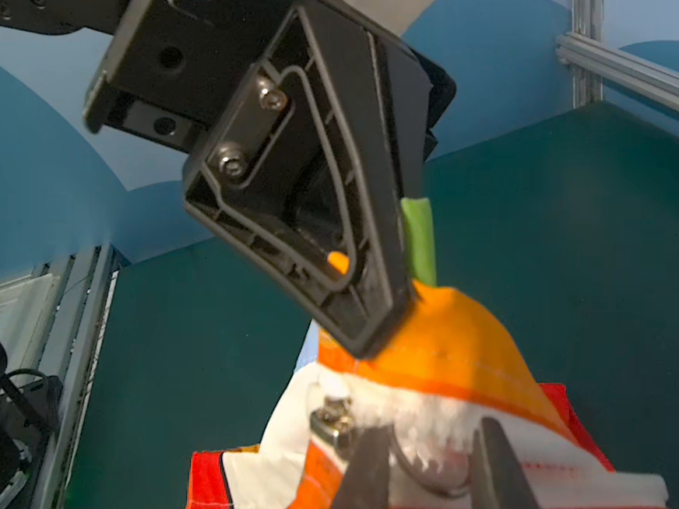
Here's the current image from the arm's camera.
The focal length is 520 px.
> What's the straight distance from the spot at pixel (39, 488) over to the spot at pixel (131, 505), in inches?
3.2
> Compute the depth of the spot at pixel (330, 65) in camera coordinates. Give it in inches.
4.9
> Does the spot at pixel (656, 262) sit beyond the 30 inches mark from the camera?
no
> I want to know how far the spot at pixel (671, 89) is from the camera. Give it in inches.
22.2
> how far between the spot at pixel (671, 89) and the spot at pixel (321, 479)
Give it in inches.
26.1
> I need to know: is the spot at pixel (321, 479) over 6 inches from the camera?
no
> Looking at this photo, what's the depth of the spot at pixel (39, 488), in inches?
19.0
> Let me know whether the spot at pixel (131, 505) is farther from the camera than 8.6 inches.
yes
